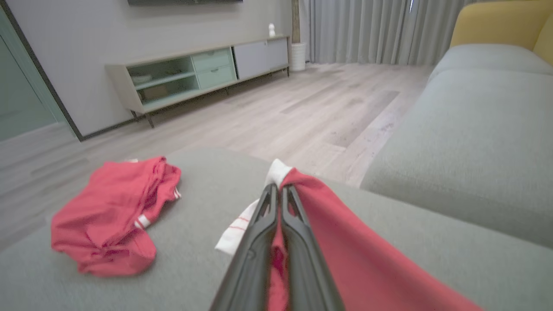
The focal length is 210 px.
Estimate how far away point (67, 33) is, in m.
1.41
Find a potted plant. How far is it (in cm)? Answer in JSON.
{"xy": [298, 46], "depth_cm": 288.7}
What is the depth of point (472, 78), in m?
0.83
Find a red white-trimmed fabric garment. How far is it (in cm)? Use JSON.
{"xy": [102, 220], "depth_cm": 28.8}
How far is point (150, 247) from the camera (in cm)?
27.7
